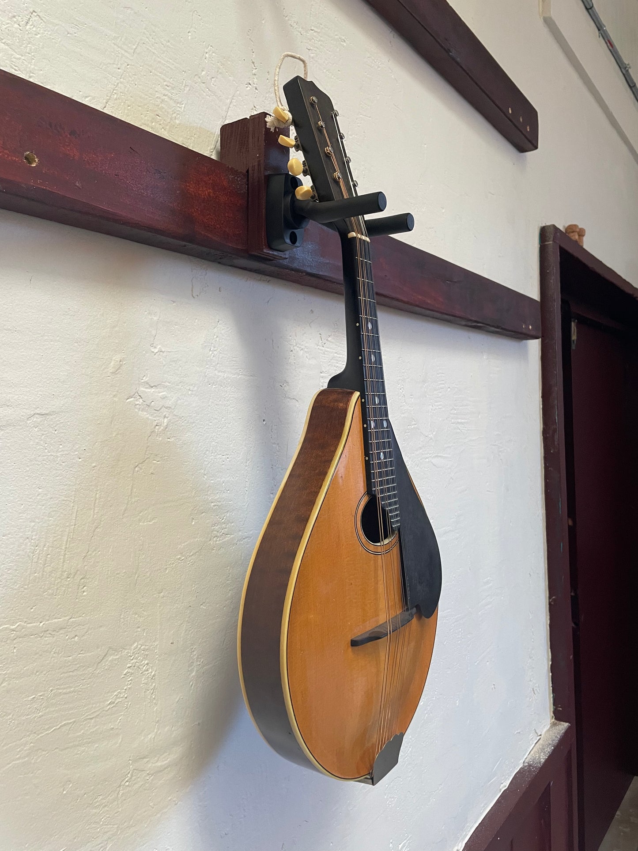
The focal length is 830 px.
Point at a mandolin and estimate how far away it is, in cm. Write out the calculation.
Location: (339, 516)
Endpoints: (309, 81), (345, 776)
Apparent span = √((345 − 309)² + (776 − 81)²) = 696 px
True span ≈ 62.2 cm
Distance = focal length × true span / apparent span = 830 × 62.2 / 696 = 74.2 cm
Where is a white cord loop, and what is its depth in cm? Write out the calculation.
Location: (280, 108)
Endpoints: (273, 129), (292, 54)
Apparent span = √((292 − 273)² + (129 − 54)²) = 77 px
True span ≈ 7.0 cm
Distance = focal length × true span / apparent span = 830 × 7.0 / 77 = 75.5 cm
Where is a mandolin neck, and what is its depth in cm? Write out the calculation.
Location: (368, 372)
Endpoints: (350, 236), (394, 527)
Apparent span = √((394 − 350)² + (527 − 236)²) = 294 px
True span ≈ 27.2 cm
Distance = focal length × true span / apparent span = 830 × 27.2 / 294 = 76.8 cm
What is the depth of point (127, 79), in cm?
71.3
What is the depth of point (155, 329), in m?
0.736
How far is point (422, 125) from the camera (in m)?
1.136
